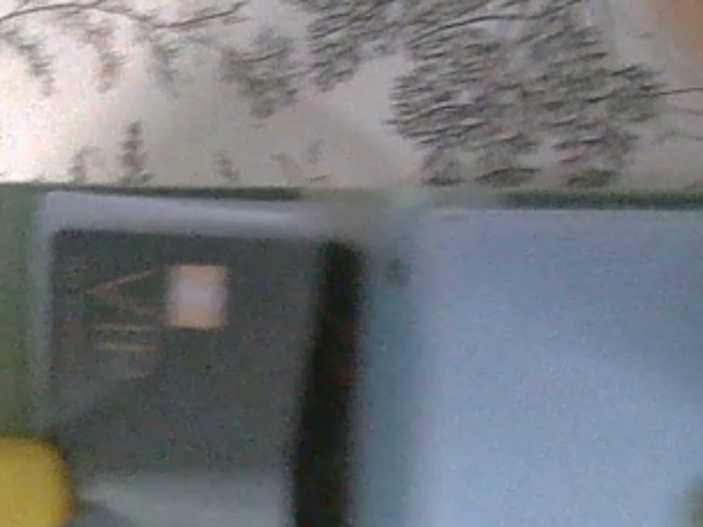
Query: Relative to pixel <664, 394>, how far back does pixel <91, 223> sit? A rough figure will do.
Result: 3 cm
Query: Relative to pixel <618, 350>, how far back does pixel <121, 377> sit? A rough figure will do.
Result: 3 cm
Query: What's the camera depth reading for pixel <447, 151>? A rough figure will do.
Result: 16 cm
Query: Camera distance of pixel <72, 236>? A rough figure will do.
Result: 16 cm
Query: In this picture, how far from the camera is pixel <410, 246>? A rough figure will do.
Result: 15 cm
